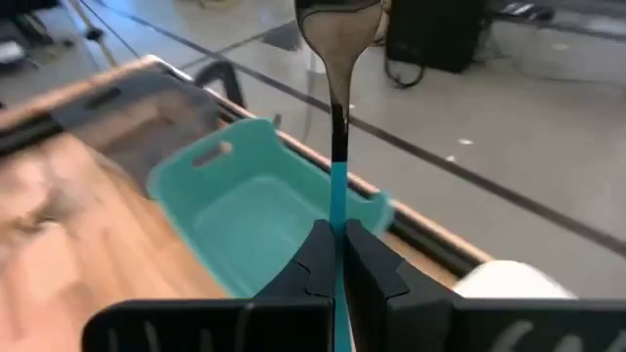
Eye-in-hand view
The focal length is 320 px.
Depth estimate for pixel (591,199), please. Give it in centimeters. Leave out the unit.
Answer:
136.8
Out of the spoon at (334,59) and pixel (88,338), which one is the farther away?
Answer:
spoon at (334,59)
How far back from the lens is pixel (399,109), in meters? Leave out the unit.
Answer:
1.947
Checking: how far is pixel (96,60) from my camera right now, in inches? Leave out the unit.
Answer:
116.8
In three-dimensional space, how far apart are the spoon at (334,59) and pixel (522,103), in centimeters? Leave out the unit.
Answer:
225.2
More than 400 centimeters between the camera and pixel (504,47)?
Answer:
No
